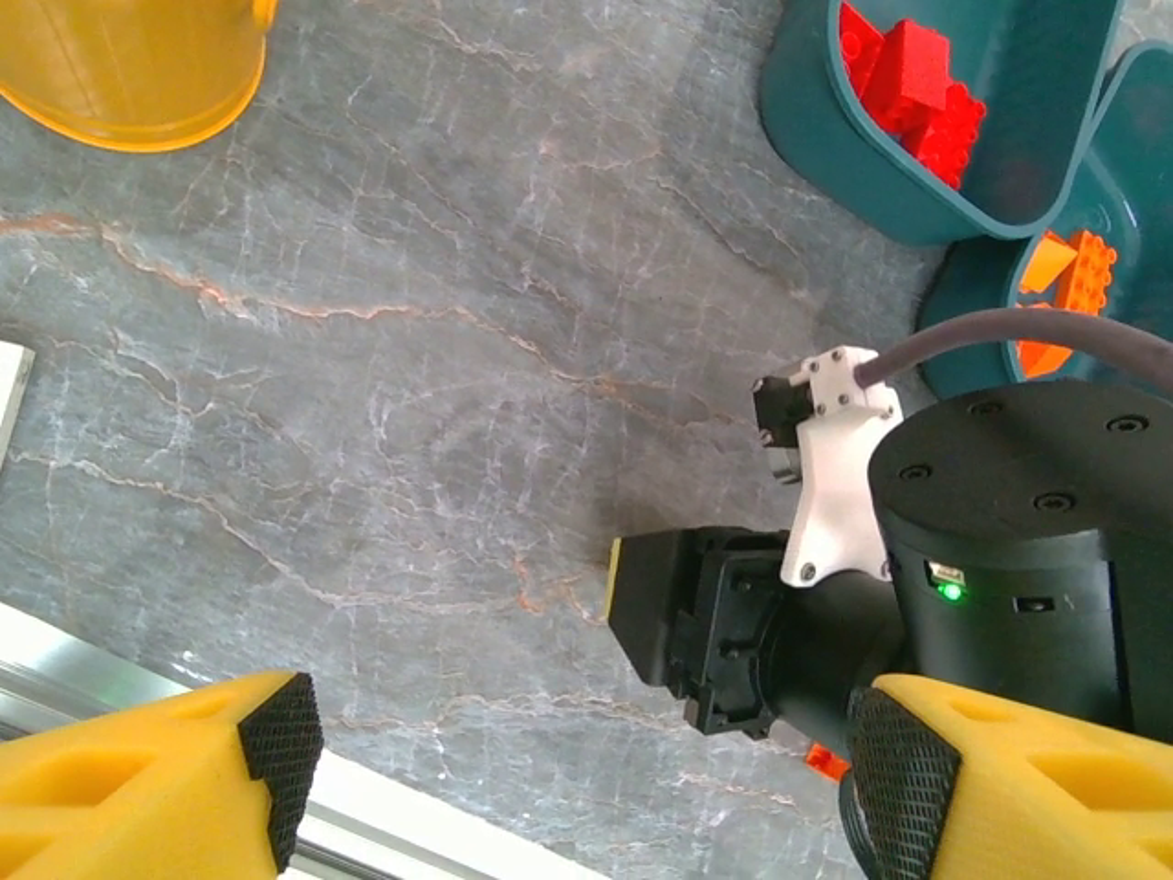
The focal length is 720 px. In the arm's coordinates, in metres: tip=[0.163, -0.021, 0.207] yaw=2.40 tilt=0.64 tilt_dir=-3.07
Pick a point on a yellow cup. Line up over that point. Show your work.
Yellow cup: at (140, 65)
Spot straight below the gripper: (350, 534)
Error right in the picture: about -0.063 m
Error up in the picture: about 0.139 m
Picture right, in the arm's axes = (cos(yaw), sin(yaw)) = (cos(2.40), sin(2.40)) = (-0.737, 0.675)
Picture up, in the arm's axes = (-sin(yaw), cos(yaw)) = (-0.675, -0.737)
Move = error right * picture right + error up * picture up = -0.063 * (-0.737, 0.675) + 0.139 * (-0.675, -0.737) = (-0.047, -0.145) m
New position = tip + move = (0.163, -0.021) + (-0.047, -0.145) = (0.116, -0.166) m
Length of the move = sqrt((-0.047)^2 + (-0.145)^2) = 0.152 m
Lined up to begin with (within 0.02 m)? 0.152 >= 0.02, so no
